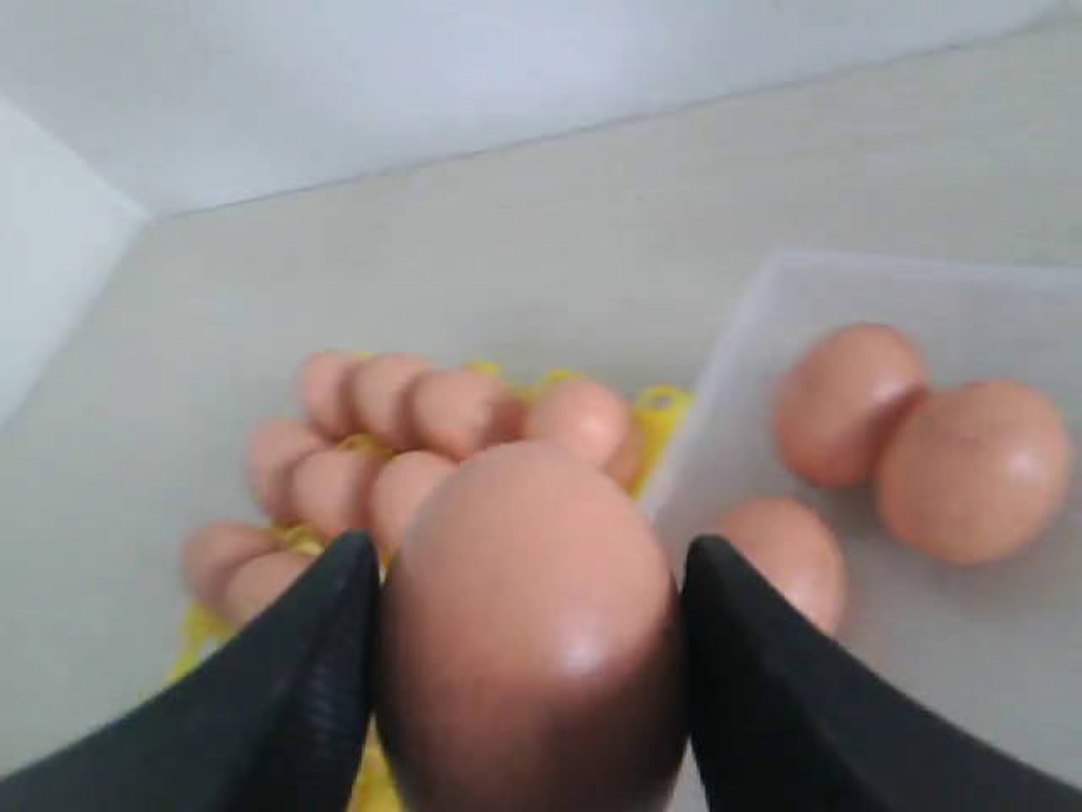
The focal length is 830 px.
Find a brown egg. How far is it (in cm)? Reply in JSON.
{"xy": [974, 469], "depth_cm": 22.9}
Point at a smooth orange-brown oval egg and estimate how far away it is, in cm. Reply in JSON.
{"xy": [279, 440], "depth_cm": 37.4}
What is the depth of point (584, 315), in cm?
41.8
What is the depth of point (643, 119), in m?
0.490
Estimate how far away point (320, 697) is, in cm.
8.9
